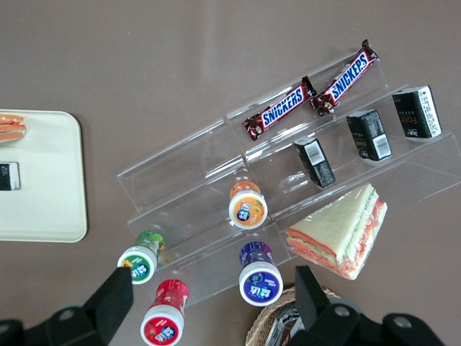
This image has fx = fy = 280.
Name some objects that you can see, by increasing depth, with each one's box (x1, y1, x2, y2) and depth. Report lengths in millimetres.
- sandwich: [286, 184, 388, 280]; 330 mm
- small plastic bottle: [239, 241, 283, 306]; 345 mm
- small plastic bottle: [140, 279, 189, 346]; 356 mm
- small plastic bottle: [229, 177, 268, 229]; 392 mm
- small black box: [346, 110, 392, 161]; 397 mm
- small plastic bottle: [117, 231, 165, 285]; 405 mm
- small black box: [294, 136, 336, 187]; 407 mm
- small black box: [393, 85, 442, 138]; 413 mm
- chocolate bar: [310, 40, 379, 116]; 487 mm
- chocolate bar: [243, 77, 317, 141]; 494 mm
- sandwich: [0, 114, 26, 143]; 512 mm
- small black box: [0, 162, 20, 191]; 526 mm
- clear plastic display rack: [118, 61, 461, 306]; 562 mm
- wicker basket: [245, 285, 339, 346]; 563 mm
- white tray: [0, 110, 87, 242]; 565 mm

